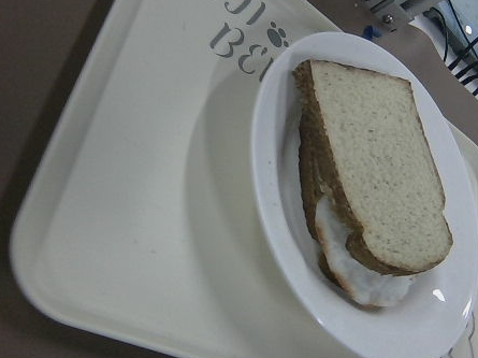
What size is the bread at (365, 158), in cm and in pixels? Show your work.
True size ≈ 13.2 cm
Edge pixels: (349, 66), (387, 274)
Apparent size = √((387 − 349)² + (274 − 66)²) = 211 px
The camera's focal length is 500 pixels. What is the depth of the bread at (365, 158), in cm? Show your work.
Distance from the camera = focal length × true size ÷ apparent size = 500 × 13.2 ÷ 211 = 31.3 cm
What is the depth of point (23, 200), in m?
0.203
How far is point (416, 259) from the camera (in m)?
0.290
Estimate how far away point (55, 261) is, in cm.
20.5
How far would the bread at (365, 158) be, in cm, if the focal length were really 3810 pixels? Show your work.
Distance from the camera = focal length × true size ÷ apparent size = 3810 × 13.2 ÷ 211 = 238.4 cm
